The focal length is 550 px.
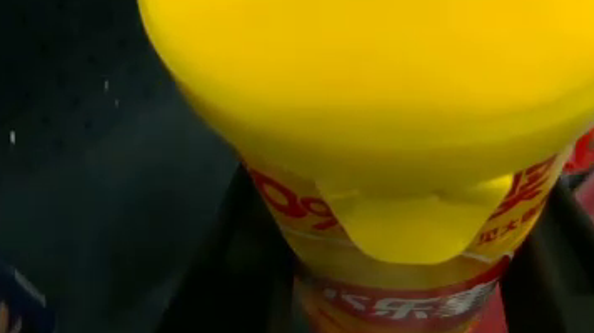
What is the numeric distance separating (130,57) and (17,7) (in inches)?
3.36

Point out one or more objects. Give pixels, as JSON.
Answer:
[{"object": "lid", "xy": [407, 9]}]

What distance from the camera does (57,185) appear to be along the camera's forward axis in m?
0.418

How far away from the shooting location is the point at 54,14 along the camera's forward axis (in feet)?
1.270

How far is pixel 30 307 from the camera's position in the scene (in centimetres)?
31.6

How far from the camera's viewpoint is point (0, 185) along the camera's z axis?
416 mm

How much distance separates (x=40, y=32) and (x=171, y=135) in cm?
11.4

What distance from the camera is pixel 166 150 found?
16.78 inches

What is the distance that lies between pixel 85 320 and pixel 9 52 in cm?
18.7

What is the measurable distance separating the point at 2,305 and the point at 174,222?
11.5 cm

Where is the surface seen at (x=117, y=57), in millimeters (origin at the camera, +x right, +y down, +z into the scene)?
(-136, -84, 428)

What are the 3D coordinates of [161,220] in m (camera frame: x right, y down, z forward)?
(-0.092, 0.037, 0.382)

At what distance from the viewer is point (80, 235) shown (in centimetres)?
38.3

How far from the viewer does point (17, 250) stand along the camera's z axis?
0.382 metres

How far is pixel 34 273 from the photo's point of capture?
368mm
